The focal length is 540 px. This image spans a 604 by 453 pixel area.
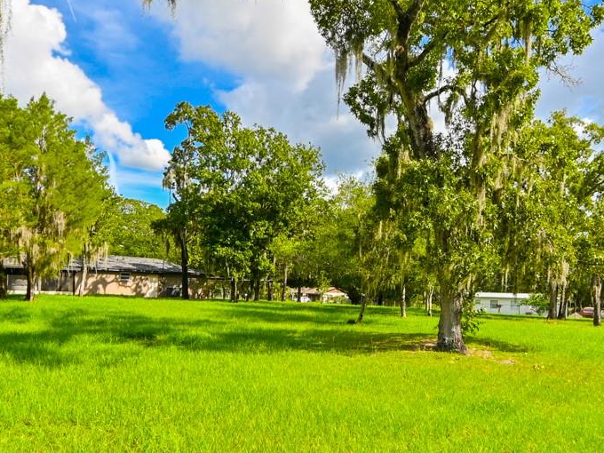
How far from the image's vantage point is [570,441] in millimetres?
6220

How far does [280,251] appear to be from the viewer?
37.6m

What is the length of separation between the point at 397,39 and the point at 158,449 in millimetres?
13489

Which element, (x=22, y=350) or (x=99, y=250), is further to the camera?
(x=99, y=250)

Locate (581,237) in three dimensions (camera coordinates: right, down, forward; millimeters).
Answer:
(10967, 676, 22555)

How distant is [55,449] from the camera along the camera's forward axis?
5.21m

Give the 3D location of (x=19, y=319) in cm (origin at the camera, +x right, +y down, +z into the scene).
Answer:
(-990, 333, 1812)

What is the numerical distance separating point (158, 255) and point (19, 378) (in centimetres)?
6873

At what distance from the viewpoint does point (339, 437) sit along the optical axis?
6.03 meters

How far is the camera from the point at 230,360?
1154 cm

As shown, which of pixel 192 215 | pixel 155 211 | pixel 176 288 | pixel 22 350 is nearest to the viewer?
pixel 22 350

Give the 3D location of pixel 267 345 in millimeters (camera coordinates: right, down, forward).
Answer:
(-980, 3330, 14529)

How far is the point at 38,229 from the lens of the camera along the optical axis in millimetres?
27110

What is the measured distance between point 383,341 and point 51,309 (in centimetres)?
1482

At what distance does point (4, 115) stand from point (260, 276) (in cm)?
2262

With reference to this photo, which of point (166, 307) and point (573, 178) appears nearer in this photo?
point (573, 178)

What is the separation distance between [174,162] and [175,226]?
4780mm

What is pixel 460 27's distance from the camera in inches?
614

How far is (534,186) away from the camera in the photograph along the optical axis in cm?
1562

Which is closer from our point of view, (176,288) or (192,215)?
(192,215)

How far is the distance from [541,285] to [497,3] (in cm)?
917

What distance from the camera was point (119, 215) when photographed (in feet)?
180

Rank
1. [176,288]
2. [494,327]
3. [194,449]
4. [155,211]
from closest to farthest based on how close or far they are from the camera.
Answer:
[194,449]
[494,327]
[176,288]
[155,211]
